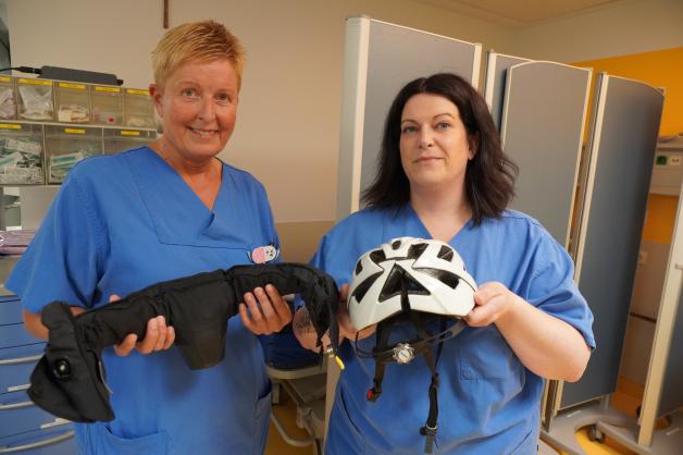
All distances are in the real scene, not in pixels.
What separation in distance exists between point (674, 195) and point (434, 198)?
2.69 metres

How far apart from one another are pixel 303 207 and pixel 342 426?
7.61ft

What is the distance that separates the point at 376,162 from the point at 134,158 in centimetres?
78

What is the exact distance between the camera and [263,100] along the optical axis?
3.02 metres

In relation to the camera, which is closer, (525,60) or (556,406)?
(525,60)

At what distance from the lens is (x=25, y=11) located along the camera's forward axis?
7.30 feet

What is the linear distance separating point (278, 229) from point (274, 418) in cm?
136

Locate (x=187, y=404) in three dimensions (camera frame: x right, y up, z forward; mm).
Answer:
(-379, -435, 1016)

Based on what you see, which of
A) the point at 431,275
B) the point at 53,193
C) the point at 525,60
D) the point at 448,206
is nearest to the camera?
the point at 431,275

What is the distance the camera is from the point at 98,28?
243 cm

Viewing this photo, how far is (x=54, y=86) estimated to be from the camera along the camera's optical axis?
2014 millimetres

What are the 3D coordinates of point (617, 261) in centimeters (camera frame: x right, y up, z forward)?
(166, -21, 248)

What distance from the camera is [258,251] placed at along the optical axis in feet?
3.68

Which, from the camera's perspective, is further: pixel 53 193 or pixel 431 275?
pixel 53 193

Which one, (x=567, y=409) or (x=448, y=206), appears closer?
(x=448, y=206)

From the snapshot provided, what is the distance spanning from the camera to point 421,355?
1.01 metres

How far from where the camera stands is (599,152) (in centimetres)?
223

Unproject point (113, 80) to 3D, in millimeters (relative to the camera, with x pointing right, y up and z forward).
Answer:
(-1200, 776, 2174)

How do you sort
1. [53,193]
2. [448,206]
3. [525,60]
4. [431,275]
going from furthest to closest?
1. [53,193]
2. [525,60]
3. [448,206]
4. [431,275]

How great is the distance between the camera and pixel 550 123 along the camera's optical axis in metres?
1.99

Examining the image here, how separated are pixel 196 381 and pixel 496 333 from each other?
2.45 feet

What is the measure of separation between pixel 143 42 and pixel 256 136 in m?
0.90

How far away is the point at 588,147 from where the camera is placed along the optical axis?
7.18ft
